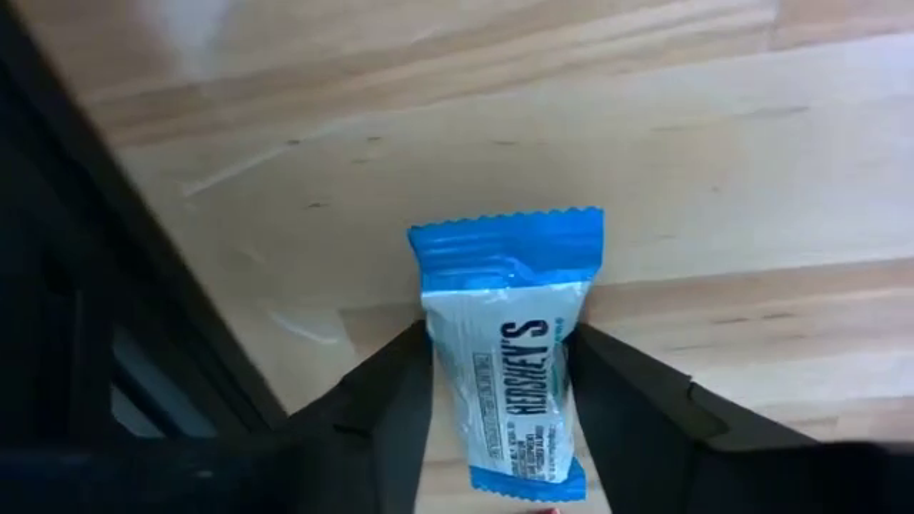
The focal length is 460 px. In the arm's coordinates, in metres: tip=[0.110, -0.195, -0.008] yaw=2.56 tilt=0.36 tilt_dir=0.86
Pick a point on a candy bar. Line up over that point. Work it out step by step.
Candy bar: at (509, 363)
Where the gripper would land: (503, 342)
Offset right in the image ≈ 0.001 m
Offset up in the image ≈ 0.006 m, ignoring height (the point only appears below the landing spot because of the viewpoint)
Image right, in the arm's axes = (cos(yaw), sin(yaw)) = (cos(2.56), sin(2.56)) = (-0.836, 0.549)
Image up, in the arm's axes = (-sin(yaw), cos(yaw)) = (-0.549, -0.836)
Move = offset right × image right + offset up × image up = 0.001 × (-0.836, 0.549) + 0.006 × (-0.549, -0.836) = (-0.004, -0.004) m
New position = tip + move = (0.110, -0.195) + (-0.004, -0.004) = (0.106, -0.199) m
Length of the move = √((-0.004)² + (-0.004)²) = 0.006 m
Lined up before the move (within 0.02 m)? 0.006 < 0.02, so yes
